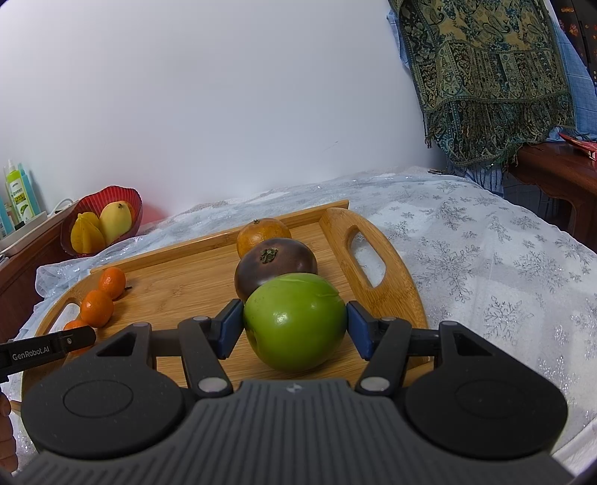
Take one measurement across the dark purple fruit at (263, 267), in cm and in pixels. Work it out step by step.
Real size ≈ 6.3 cm
Edge pixels: (234, 279), (310, 249)
Size in the image = √((310 - 234)² + (279 - 249)²) = 82 px
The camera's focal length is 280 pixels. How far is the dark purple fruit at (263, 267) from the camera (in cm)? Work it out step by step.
Depth = focal length · real size / size in the image = 280 · 6.3 / 82 = 21.5 cm
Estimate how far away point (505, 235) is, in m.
0.245
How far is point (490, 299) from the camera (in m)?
0.177
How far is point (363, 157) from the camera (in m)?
0.648
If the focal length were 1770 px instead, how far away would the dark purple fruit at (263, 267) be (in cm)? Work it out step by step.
Depth = focal length · real size / size in the image = 1770 · 6.3 / 82 = 136.0 cm
